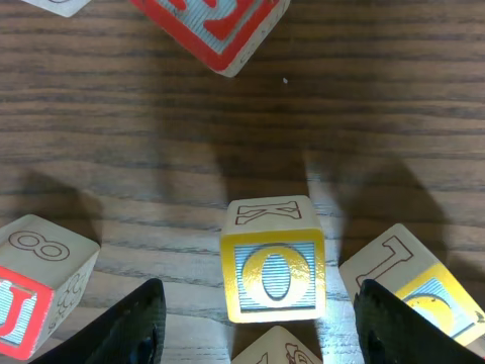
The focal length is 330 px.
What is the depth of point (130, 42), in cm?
10.6
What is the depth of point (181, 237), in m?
0.124
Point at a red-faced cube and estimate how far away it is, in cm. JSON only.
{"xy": [220, 28], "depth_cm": 7.7}
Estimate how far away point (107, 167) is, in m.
0.117
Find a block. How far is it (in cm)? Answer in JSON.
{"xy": [272, 246], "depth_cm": 9.2}
